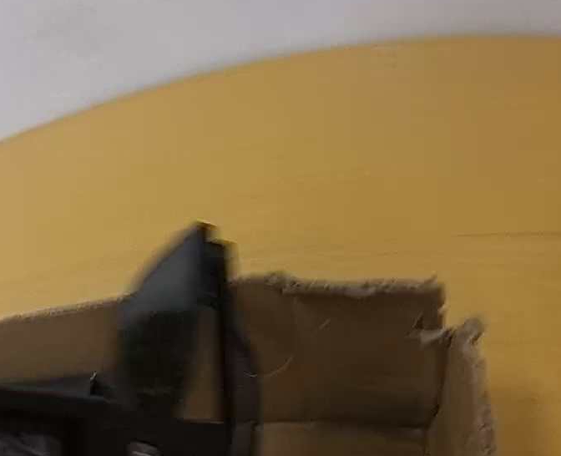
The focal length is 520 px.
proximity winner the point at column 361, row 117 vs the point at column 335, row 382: point at column 335, row 382
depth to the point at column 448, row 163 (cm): 38.7
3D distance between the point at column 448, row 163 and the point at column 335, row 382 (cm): 23.9
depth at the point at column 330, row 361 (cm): 20.6
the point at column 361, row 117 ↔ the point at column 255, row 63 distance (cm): 23.7
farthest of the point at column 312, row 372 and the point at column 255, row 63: point at column 255, row 63
